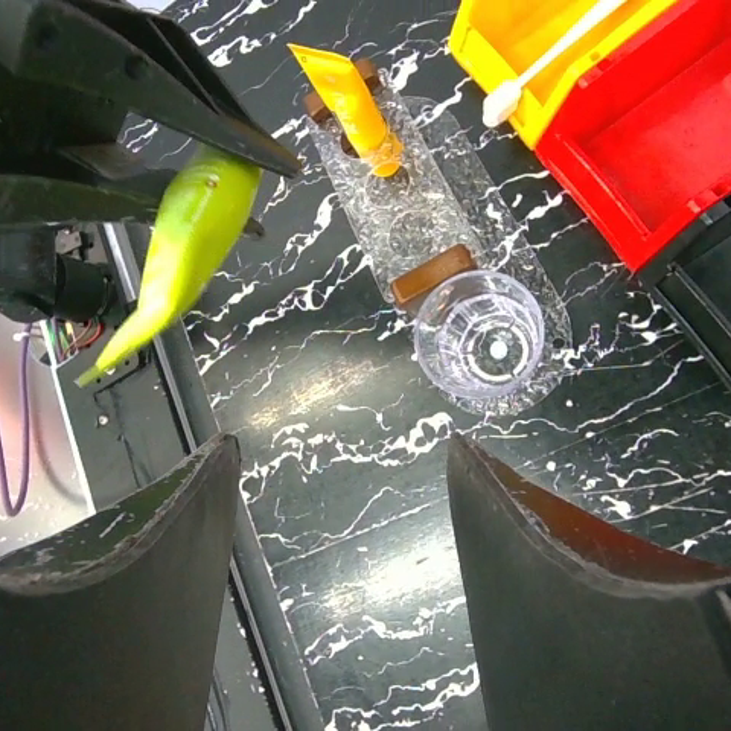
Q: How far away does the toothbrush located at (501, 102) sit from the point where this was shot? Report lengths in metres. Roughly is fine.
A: 0.44
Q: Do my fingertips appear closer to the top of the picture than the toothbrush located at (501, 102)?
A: no
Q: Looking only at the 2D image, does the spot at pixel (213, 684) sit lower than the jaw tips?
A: yes
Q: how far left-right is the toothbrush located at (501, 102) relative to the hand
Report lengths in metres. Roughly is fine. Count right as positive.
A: +0.11
